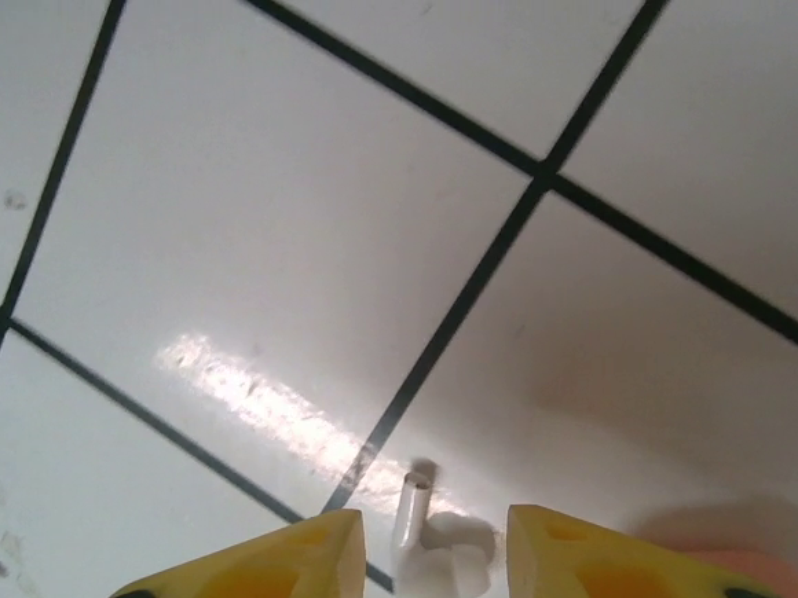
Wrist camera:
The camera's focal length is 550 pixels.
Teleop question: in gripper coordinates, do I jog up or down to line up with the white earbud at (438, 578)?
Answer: down
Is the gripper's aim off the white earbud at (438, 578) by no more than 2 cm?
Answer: no
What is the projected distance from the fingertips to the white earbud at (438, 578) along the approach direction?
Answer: roughly 0.022 m
